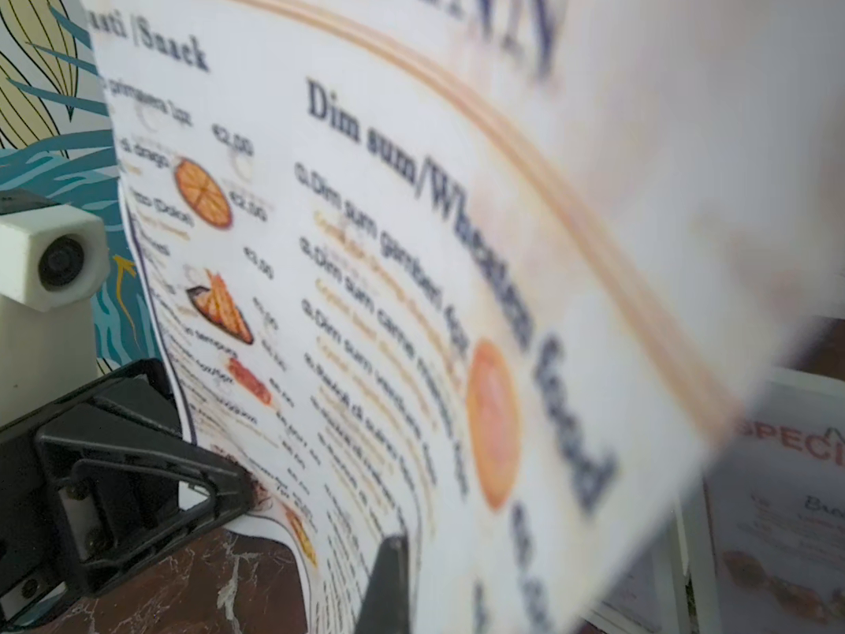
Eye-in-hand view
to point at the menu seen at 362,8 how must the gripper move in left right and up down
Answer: left: 6 mm and up: 84 mm
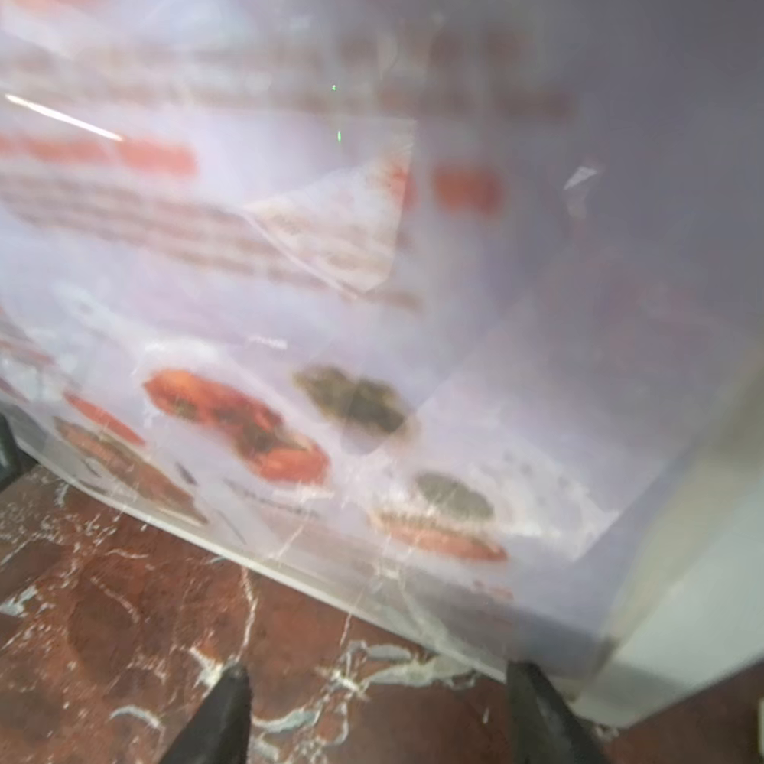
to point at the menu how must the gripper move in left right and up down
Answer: left: 4 mm and up: 78 mm
